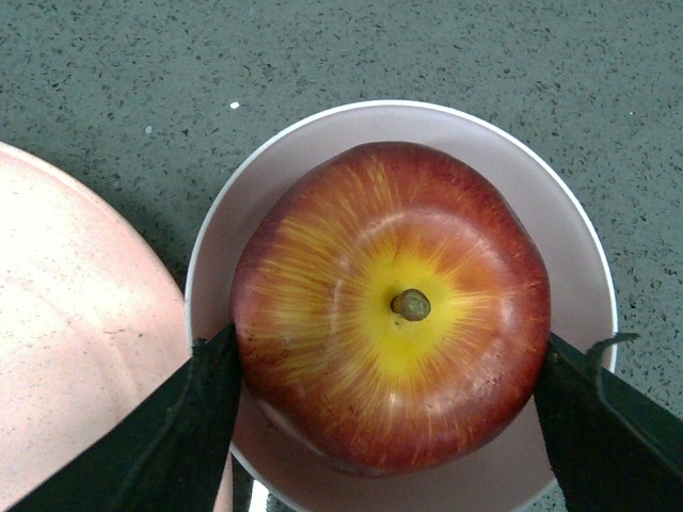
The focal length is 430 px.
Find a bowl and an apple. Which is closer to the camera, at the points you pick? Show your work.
Bowl: at (574, 250), depth ≈ 13.0 cm
Apple: at (390, 293), depth ≈ 8.7 cm
Depths: 8.7 < 13.0
Answer: apple
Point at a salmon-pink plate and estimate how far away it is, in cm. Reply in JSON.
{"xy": [93, 331], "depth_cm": 13.6}
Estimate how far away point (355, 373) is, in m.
0.083
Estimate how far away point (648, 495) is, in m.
0.065
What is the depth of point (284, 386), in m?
0.084
